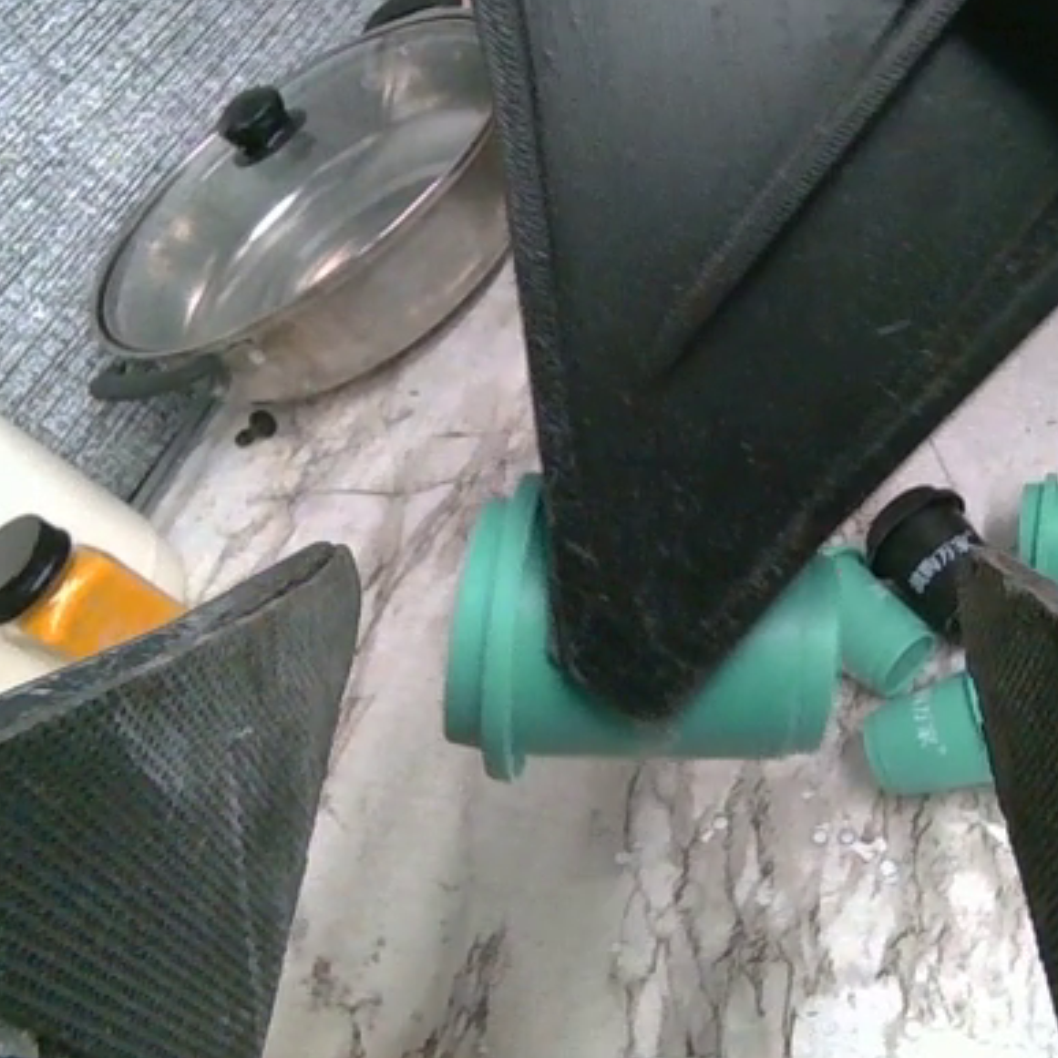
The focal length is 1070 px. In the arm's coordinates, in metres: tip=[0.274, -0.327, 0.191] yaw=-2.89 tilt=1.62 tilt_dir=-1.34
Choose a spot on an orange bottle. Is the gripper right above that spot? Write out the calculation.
Orange bottle: pixel (69, 594)
Where the gripper would land: (948, 951)
Gap right in the picture: about -0.294 m
Gap up in the picture: about 0.147 m
Picture right, in the arm's axes = (cos(yaw), sin(yaw)) = (cos(-2.89), sin(-2.89)) = (-0.969, -0.249)
Picture up, in the arm's axes = (-sin(yaw), cos(yaw)) = (0.249, -0.969)
Move = gap right * picture right + gap up * picture up = -0.294 * (-0.969, -0.249) + 0.147 * (0.249, -0.969) = (0.321, -0.069) m
New position = tip + move = (0.274, -0.327) + (0.321, -0.069) = (0.595, -0.396) m
Length of the move = sqrt(0.321^2 + (-0.069)^2) = 0.328 m
Lined up (within 0.02 m)? 0.328 >= 0.02, so no
